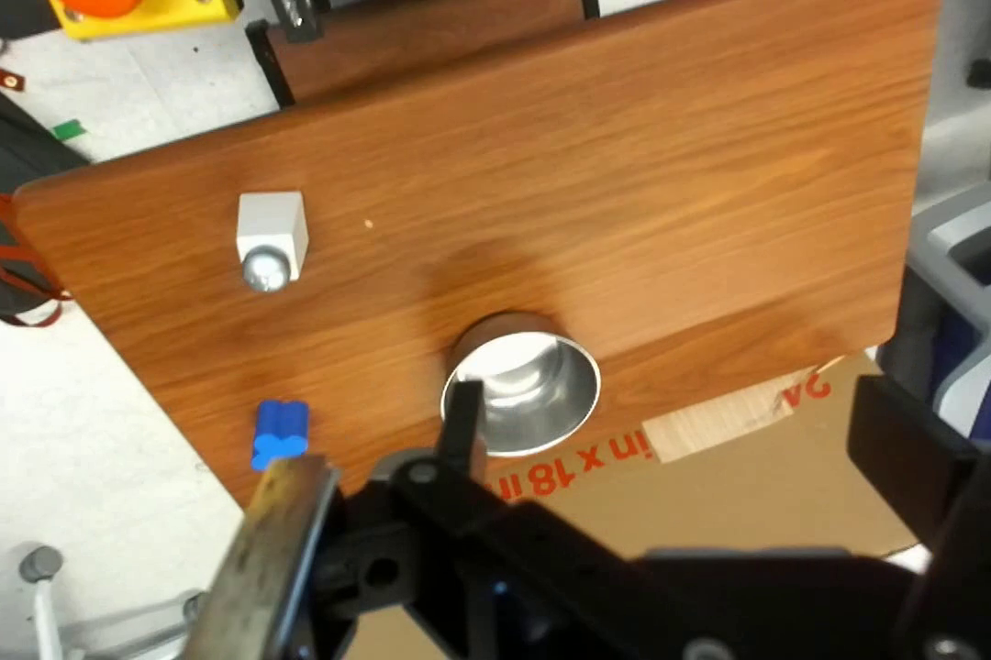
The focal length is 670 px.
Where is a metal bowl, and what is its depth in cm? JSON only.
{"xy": [536, 369], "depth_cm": 53.7}
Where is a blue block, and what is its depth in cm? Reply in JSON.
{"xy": [283, 415], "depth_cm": 48.9}
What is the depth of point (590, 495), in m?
0.59
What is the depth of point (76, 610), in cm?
160.4
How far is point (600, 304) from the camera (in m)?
0.52
